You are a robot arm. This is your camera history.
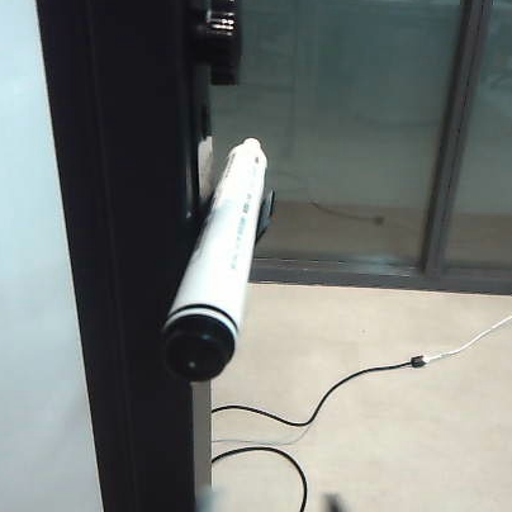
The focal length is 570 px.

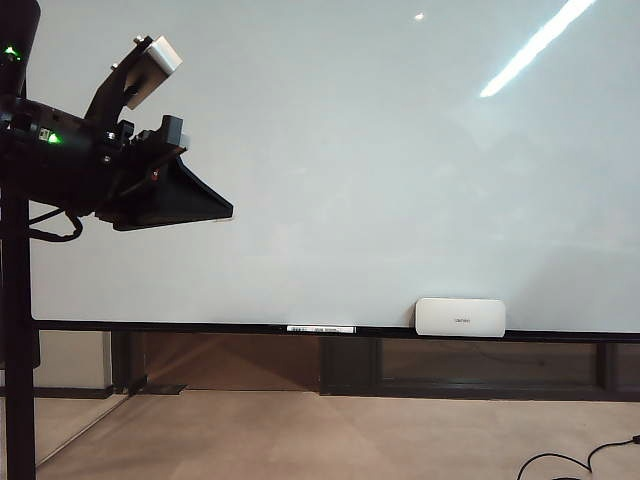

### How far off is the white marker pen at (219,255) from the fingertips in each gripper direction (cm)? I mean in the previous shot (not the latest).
1.8 left, 1.3 up and 5.9 forward

